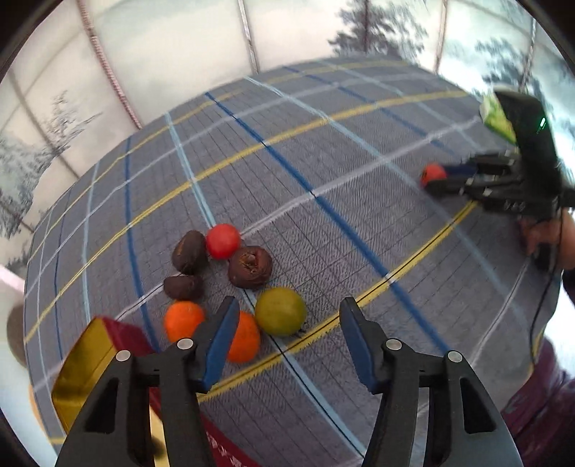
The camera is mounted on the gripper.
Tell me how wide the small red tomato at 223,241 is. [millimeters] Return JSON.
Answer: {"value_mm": 32}
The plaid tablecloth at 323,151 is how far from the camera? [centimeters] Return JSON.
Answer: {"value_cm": 24.8}
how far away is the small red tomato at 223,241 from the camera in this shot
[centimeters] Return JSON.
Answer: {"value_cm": 17.6}
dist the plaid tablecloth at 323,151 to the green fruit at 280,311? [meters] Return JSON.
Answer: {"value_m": 0.196}
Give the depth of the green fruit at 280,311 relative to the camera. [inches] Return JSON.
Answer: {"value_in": 5.4}
